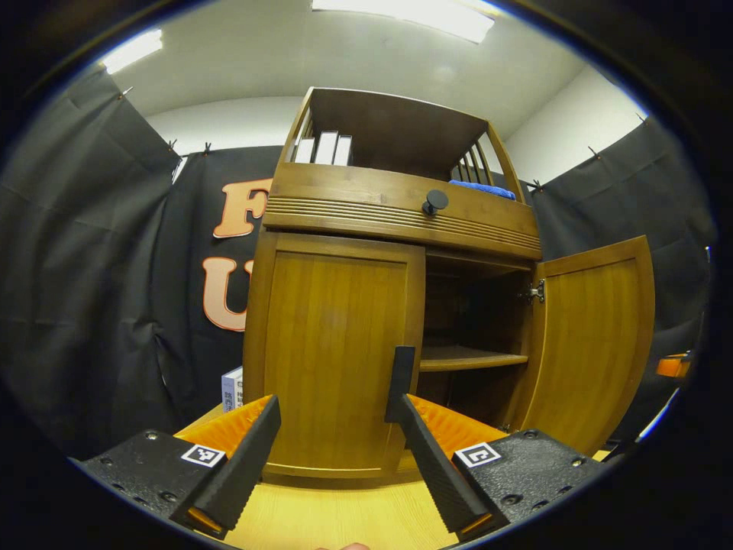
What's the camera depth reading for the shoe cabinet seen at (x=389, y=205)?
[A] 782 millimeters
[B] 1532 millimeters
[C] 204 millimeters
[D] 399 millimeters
D

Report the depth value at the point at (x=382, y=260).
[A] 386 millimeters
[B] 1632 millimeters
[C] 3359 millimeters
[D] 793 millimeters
A

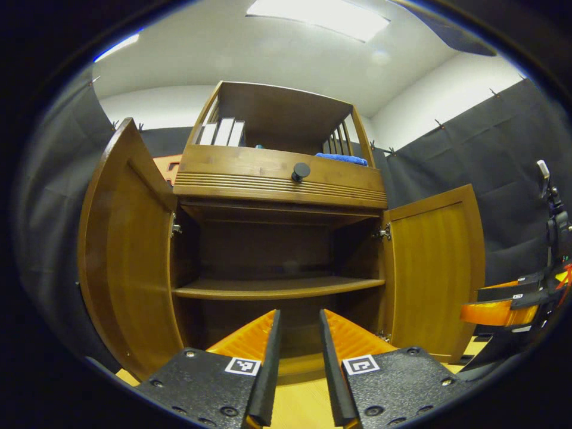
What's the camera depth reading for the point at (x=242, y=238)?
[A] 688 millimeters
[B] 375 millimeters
A

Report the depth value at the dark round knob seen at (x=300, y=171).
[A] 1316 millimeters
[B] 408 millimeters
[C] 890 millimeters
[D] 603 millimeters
B

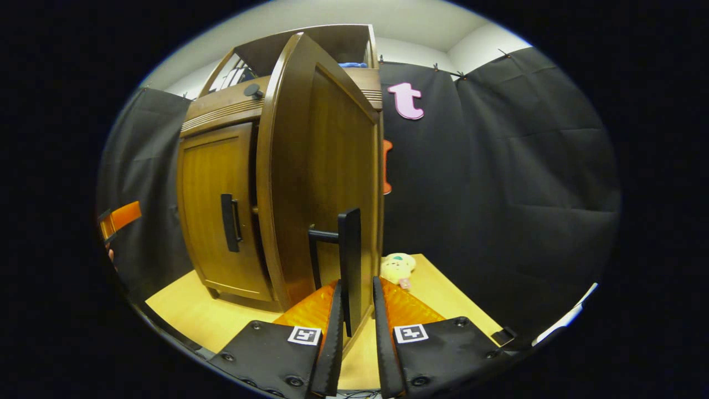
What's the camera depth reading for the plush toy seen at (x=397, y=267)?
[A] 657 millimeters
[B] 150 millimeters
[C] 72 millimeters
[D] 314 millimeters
A

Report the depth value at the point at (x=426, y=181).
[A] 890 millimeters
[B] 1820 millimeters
A

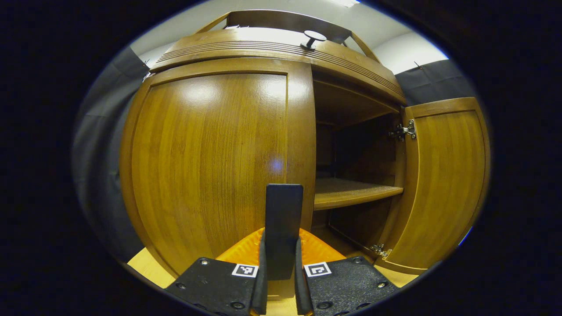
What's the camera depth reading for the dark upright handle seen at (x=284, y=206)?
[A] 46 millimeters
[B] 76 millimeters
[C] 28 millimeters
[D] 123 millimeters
D

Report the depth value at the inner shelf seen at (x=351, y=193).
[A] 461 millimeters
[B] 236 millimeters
B

